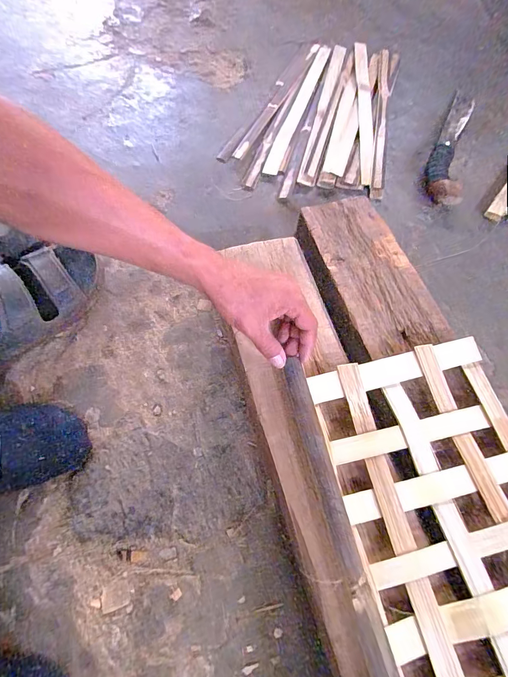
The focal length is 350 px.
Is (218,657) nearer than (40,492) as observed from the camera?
Yes

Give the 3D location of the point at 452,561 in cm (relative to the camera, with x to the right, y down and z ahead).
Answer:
(17.5, 19.6, 31.1)

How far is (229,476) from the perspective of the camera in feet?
1.29

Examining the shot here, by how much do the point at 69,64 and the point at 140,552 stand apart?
897 millimetres

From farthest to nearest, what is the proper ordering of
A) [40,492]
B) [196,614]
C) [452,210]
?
[452,210] > [40,492] > [196,614]

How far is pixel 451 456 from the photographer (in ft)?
1.14

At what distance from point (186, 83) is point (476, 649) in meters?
0.91

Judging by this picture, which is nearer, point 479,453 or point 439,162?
point 479,453

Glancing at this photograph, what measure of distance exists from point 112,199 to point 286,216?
0.33 m

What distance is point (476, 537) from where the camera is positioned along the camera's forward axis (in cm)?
31.8

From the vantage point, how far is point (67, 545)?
1.216 ft

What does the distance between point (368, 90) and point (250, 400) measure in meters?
0.63

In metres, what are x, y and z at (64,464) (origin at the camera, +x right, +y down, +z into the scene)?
(-0.212, 0.141, 0.396)

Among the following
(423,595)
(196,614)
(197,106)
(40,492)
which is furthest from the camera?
(197,106)

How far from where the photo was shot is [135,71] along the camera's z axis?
69.9 cm

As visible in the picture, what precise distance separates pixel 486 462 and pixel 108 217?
0.41 metres

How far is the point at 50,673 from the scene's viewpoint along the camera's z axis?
32.2cm

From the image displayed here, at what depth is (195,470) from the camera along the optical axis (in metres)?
0.40

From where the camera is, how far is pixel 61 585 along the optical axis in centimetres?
35.4

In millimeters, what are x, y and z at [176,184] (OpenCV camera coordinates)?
(-127, -252, 580)

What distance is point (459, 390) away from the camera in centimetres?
38.0

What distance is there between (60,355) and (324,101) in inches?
24.34
